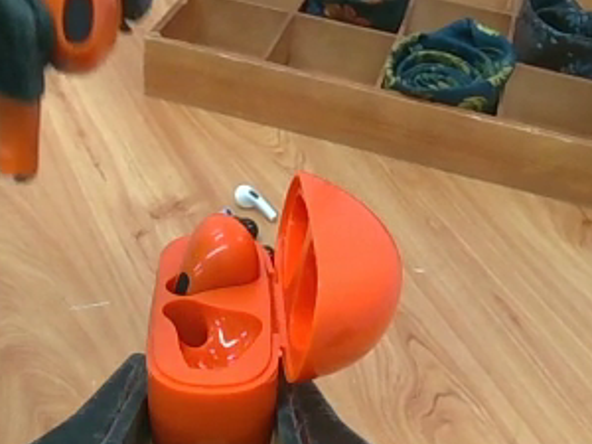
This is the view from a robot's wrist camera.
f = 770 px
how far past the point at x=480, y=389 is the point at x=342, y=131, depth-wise I'd say 0.151 meters.
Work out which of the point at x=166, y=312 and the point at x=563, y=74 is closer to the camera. The point at x=166, y=312 is closest.
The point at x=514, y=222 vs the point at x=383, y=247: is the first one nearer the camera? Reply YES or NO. NO
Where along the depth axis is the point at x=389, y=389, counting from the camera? It's 0.406 meters away.
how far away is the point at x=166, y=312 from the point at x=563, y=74 Around 0.535 meters, point to point.
